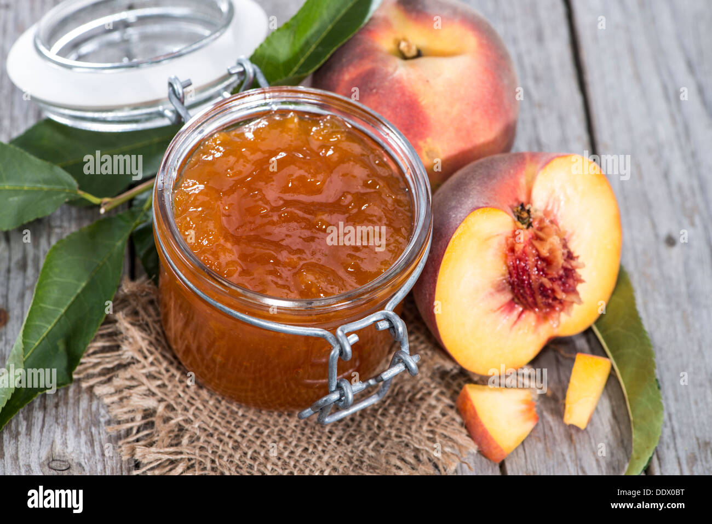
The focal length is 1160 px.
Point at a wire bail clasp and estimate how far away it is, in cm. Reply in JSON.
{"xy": [344, 353], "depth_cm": 35.9}
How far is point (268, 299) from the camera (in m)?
0.36
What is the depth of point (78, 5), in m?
0.49
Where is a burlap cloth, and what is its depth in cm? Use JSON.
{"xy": [263, 434], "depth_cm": 40.8}
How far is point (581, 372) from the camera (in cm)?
42.6
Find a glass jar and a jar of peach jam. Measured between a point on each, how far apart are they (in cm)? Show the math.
Glass jar: at (227, 303), depth ~ 36.5 cm
Jar of peach jam: at (278, 315), depth ~ 36.1 cm
Gap in the image plane ~ 1.7 cm
Depth gap = 36.5 - 36.1 = 0.4 cm
Straight-line distance = sqrt(gap in the image plane**2 + depth gap**2) = sqrt(1.7**2 + 0.4**2) = 1.7 cm
